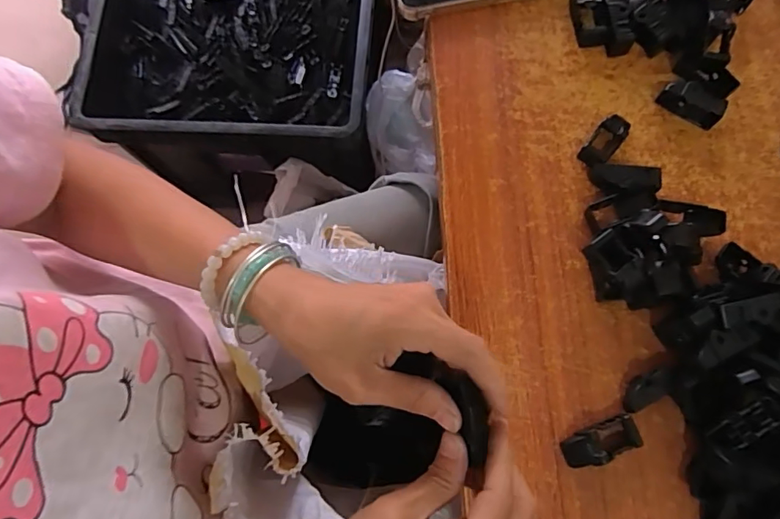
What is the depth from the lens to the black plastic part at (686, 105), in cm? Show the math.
Opposite edges: (665, 86), (721, 119)
Physical size parallel to the image plane ≈ 5.2 cm
Apparent size = sqrt((721 - 665)^2 + (119 - 86)^2) = 65 px
Focal length ≈ 490 px
Distance from the camera = focal length * physical size / apparent size = 490 * 5.2 / 65 = 39.2 cm
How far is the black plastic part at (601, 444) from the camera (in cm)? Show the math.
Opposite edges: (563, 459), (637, 427)
Physical size parallel to the image plane ≈ 5.4 cm
Apparent size = sqrt((637 - 563)^2 + (459 - 427)^2) = 81 px
Distance from the camera = focal length * physical size / apparent size = 490 * 5.4 / 81 = 32.7 cm
